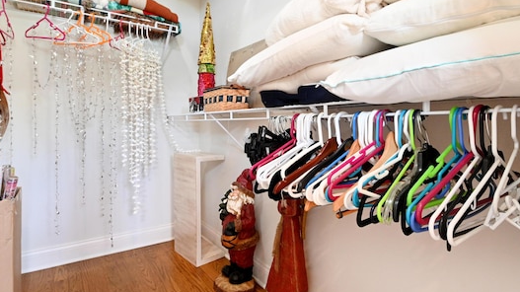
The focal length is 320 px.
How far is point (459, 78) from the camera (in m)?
0.826
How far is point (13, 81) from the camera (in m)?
2.094
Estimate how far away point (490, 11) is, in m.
0.840
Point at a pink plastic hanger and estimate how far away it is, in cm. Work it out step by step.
Location: (50, 28)
Edges: (28, 28), (64, 32)
Size in pixels = sqrt((64 - 28)^2 + (32 - 28)^2) = 36 px
Physical size: about 25.0 cm
Distance from the camera = focal length * physical size / size in pixels = 320 * 25.0 / 36 = 222.2 cm
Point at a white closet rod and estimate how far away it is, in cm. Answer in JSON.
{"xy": [72, 8], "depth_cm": 212.0}
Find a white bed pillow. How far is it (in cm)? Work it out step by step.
Location: (308, 49)
Edges: (227, 79), (361, 32)
Size in pixels = sqrt((361 - 227)^2 + (79 - 32)^2) = 142 px
Physical size: about 55.1 cm
Distance from the camera = focal length * physical size / size in pixels = 320 * 55.1 / 142 = 124.2 cm
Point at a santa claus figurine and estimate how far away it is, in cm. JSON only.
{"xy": [238, 240], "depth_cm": 185.4}
